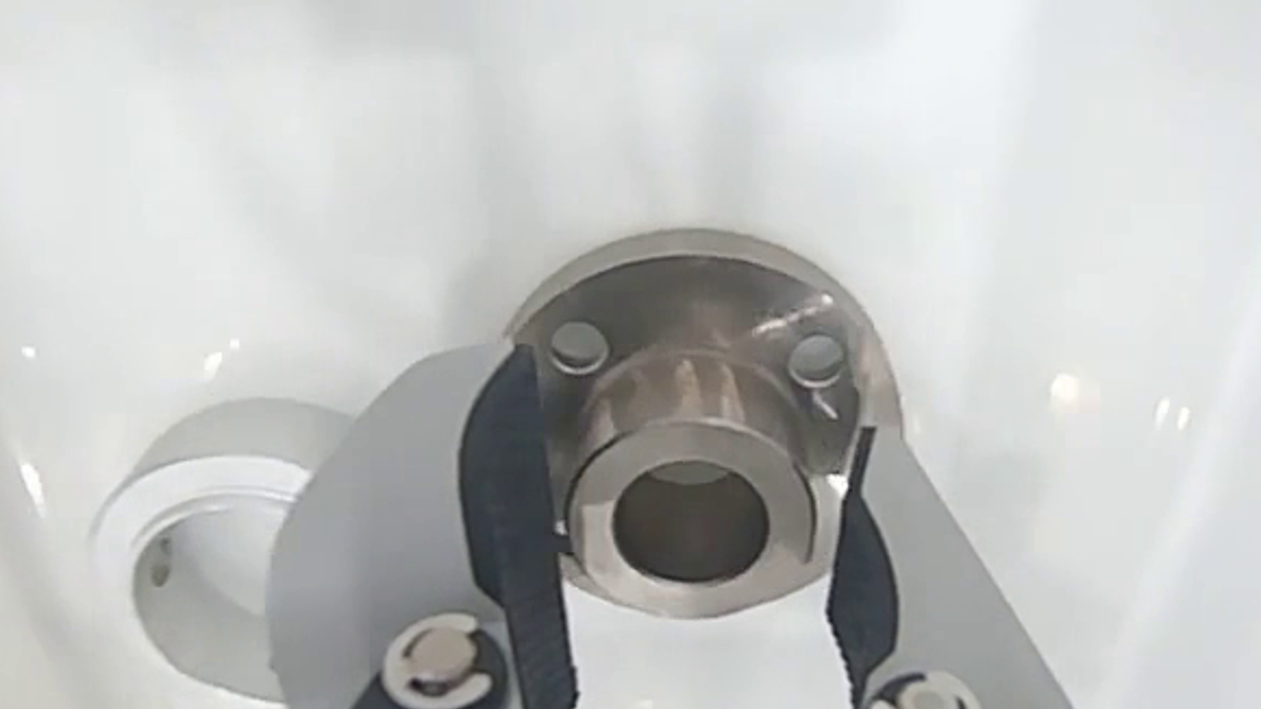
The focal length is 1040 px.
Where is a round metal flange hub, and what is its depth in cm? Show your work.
Location: (712, 372)
Opposite edges: (673, 234), (759, 603)
Size in pixels = √((759 - 673)² + (603 - 234)²) = 379 px
Physical size ≈ 4.9 cm
Depth = focal length · physical size / size in pixels = 1040 · 4.9 / 379 = 13.4 cm
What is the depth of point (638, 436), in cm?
12.3
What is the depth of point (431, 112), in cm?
12.0
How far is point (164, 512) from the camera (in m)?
0.135
